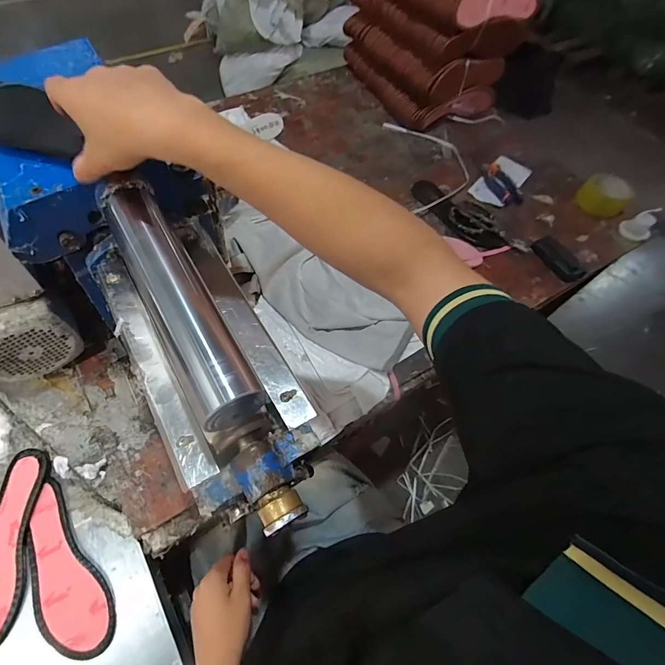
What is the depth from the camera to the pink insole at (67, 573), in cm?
49.3
